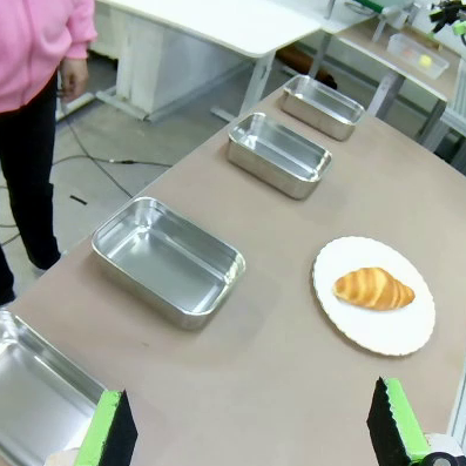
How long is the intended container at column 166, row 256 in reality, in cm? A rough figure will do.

~19 centimeters

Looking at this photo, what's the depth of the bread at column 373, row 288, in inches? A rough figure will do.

~24 inches

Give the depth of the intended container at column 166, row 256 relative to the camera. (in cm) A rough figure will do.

~59 centimeters

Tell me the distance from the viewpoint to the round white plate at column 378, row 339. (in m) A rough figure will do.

~0.60 meters

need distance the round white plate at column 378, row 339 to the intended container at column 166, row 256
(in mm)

~333 millimeters

